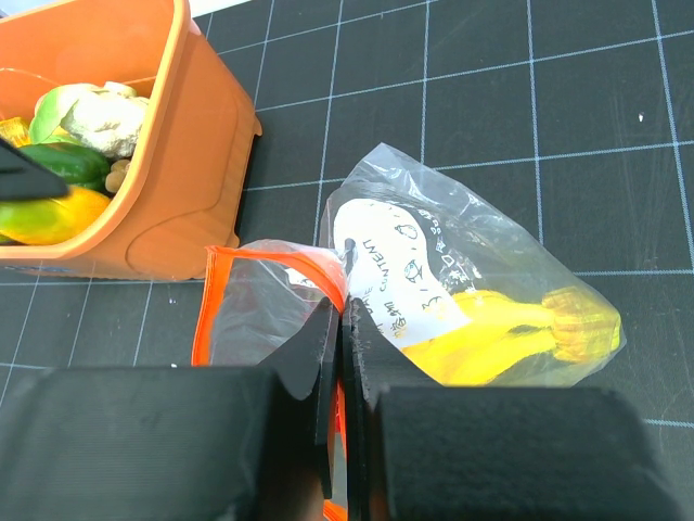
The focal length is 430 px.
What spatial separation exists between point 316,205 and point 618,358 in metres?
0.300

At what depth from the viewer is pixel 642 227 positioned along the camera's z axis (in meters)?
0.331

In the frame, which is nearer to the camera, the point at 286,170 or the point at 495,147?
the point at 495,147

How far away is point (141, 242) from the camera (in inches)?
14.24

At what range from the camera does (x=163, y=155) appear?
33.8cm

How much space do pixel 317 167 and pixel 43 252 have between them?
261mm

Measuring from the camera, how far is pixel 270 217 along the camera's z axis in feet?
1.518

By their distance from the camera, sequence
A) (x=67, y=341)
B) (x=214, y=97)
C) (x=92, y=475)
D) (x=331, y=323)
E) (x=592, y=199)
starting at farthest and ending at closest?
(x=67, y=341), (x=214, y=97), (x=592, y=199), (x=331, y=323), (x=92, y=475)

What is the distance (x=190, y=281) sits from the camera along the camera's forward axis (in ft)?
1.556

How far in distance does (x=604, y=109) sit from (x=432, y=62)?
176mm

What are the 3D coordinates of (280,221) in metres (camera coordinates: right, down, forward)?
(-0.073, -0.041, 0.456)

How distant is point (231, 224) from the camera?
0.441 m

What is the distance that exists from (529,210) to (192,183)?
0.298 meters

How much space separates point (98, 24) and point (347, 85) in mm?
280

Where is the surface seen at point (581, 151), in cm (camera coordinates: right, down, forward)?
(20.2, -9.4, 36.5)

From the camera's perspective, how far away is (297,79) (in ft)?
1.675

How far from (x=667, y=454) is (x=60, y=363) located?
60.8 cm

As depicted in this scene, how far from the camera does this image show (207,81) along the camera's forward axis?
0.391m

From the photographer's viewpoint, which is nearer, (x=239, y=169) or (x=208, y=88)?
(x=208, y=88)

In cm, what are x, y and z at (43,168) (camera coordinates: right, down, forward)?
(-24.9, -7.4, 34.3)

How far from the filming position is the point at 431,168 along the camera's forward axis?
1.347 feet

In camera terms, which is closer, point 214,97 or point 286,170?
point 214,97

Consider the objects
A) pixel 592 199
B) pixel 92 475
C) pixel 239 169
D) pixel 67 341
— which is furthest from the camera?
pixel 67 341
